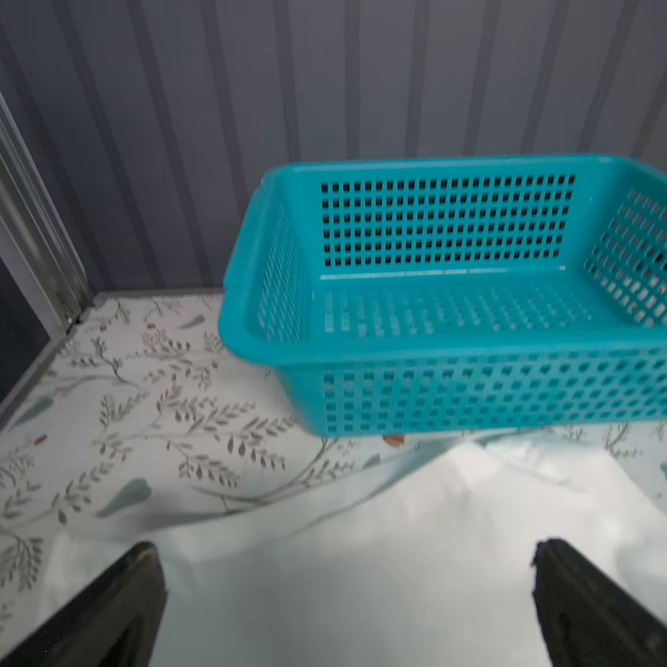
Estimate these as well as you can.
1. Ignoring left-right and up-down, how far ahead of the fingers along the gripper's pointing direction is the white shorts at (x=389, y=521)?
9.1 cm
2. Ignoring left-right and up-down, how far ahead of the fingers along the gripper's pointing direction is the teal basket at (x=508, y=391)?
12.6 cm
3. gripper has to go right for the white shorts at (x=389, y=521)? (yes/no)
Yes
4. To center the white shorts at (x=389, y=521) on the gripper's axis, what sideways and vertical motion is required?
Right by 2.6 cm, then down by 9.9 cm
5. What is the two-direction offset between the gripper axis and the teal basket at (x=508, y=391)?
Right by 9.6 cm, then down by 3.9 cm
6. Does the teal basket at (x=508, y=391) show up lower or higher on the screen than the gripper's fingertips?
Higher
